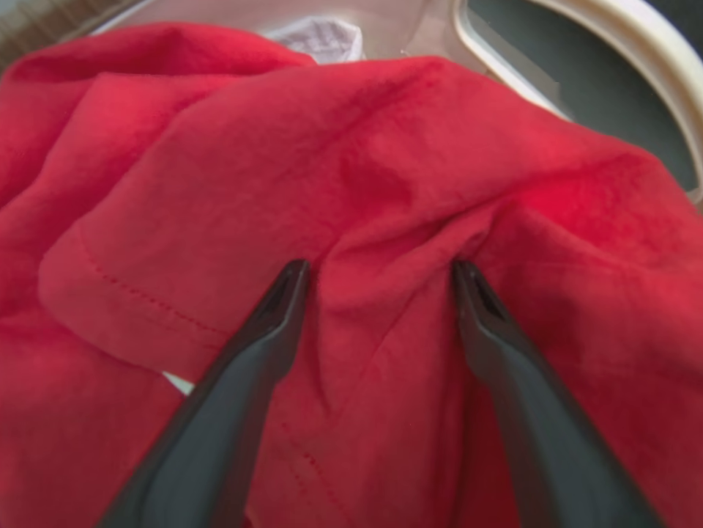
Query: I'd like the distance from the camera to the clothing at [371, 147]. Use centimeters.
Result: 9cm from the camera.
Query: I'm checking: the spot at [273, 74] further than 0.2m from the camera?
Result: no
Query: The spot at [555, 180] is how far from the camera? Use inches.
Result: Roughly 3in from the viewpoint.
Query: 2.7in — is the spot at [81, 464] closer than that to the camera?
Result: no
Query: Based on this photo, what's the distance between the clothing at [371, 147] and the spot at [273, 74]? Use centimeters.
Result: Approximately 3cm.
